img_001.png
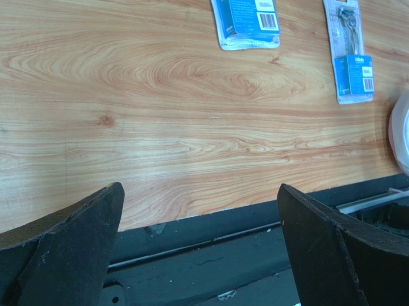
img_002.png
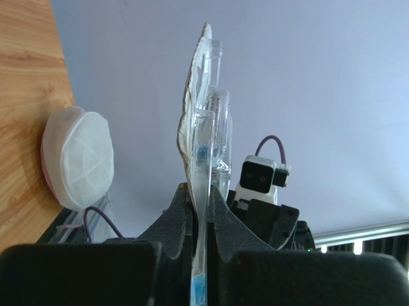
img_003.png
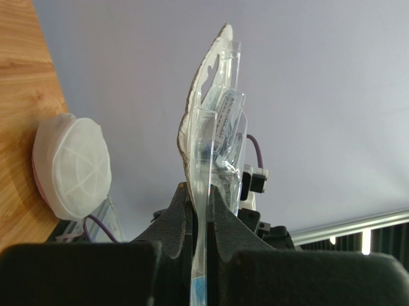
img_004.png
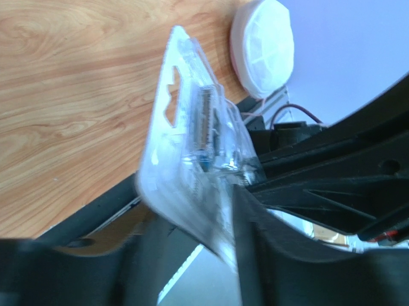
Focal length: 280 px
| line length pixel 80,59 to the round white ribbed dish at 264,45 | 31 centimetres |
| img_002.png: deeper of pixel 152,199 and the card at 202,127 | Pixel 152,199 |
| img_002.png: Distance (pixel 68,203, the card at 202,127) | 38 centimetres |
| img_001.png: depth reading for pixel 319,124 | 45 centimetres |
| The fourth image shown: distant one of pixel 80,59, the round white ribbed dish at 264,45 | The round white ribbed dish at 264,45 |
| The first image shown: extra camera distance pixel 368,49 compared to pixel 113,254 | 24 centimetres |
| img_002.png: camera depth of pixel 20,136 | 39 centimetres |
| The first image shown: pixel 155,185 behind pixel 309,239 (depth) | 20 centimetres |
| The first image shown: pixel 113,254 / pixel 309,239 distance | 25 centimetres |
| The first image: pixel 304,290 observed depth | 11 centimetres |
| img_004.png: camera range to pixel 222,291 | 47 centimetres |
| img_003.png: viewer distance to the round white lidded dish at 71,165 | 40 centimetres |
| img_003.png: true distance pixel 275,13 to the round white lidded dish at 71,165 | 53 centimetres |
